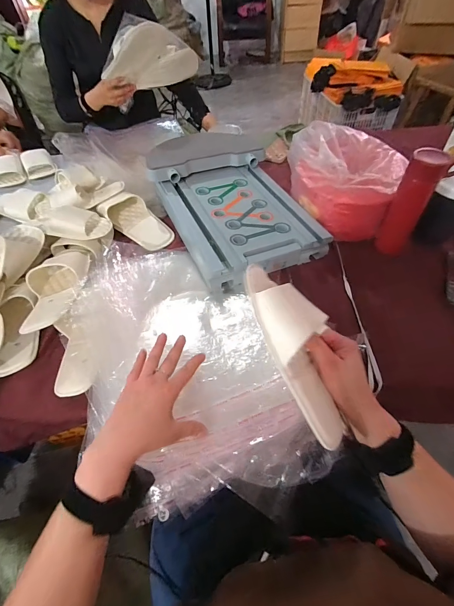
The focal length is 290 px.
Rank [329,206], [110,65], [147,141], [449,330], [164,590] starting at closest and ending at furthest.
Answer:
[164,590] < [449,330] < [329,206] < [110,65] < [147,141]

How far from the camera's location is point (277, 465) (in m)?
0.402

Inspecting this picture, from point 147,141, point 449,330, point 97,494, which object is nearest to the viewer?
point 97,494

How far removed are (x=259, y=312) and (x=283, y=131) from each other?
1.029 m

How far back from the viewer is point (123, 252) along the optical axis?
61.4 cm

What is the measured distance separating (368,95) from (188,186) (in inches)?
83.59

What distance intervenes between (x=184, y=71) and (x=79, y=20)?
44.2cm

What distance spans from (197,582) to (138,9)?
5.304ft

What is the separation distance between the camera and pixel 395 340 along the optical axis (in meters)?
0.615

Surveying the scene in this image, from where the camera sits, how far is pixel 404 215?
2.168 feet

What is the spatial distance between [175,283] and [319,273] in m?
0.336

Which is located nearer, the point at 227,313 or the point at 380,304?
the point at 227,313

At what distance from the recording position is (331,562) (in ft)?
1.068

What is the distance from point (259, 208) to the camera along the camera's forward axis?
0.742 metres

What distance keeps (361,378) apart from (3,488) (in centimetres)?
138.7

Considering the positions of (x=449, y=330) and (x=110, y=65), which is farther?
(x=110, y=65)

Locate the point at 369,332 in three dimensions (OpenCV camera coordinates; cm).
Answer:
(31.5, 6.4, 64.8)

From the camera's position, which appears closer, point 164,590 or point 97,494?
point 97,494

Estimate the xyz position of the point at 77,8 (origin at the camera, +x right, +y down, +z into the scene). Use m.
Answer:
(-0.523, -1.031, 1.029)

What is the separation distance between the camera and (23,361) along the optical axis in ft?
1.887

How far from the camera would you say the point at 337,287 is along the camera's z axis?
2.121 feet

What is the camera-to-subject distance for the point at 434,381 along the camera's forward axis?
577 mm

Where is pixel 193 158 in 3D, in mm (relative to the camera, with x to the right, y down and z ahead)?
(-93, -403, 820)
